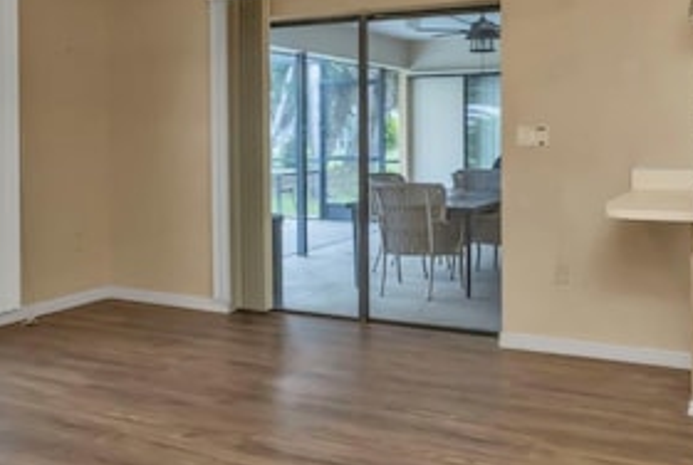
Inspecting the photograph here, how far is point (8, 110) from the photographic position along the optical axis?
495cm

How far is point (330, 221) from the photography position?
18.2 ft

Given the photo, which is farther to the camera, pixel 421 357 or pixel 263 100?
pixel 263 100

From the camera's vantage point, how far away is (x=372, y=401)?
3705mm

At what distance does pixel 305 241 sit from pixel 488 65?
78.9 inches

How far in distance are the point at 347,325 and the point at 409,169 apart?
43.9 inches

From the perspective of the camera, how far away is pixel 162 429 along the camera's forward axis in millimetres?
3414

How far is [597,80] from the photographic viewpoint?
4.25 meters

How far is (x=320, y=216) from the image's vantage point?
5.63 m

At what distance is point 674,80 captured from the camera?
4057 millimetres

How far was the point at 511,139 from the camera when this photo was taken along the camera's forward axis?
451cm

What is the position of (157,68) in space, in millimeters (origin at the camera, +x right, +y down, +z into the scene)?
(-1436, -1262, 5659)

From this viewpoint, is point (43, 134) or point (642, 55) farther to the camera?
point (43, 134)

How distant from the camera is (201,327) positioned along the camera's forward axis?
5.14 m

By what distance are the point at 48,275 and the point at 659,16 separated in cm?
439

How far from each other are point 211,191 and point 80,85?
1.33 m

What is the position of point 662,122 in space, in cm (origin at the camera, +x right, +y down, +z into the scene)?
(174, -62, 411)

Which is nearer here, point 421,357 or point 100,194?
point 421,357

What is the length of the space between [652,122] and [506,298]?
1.33 metres

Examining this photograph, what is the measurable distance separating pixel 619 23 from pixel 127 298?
4.07 meters

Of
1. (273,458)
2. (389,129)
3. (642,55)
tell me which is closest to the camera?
(273,458)

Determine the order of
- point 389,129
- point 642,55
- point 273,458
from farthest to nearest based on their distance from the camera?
point 389,129 > point 642,55 > point 273,458

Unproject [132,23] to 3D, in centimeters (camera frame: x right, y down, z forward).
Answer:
(-165, -163, 573)
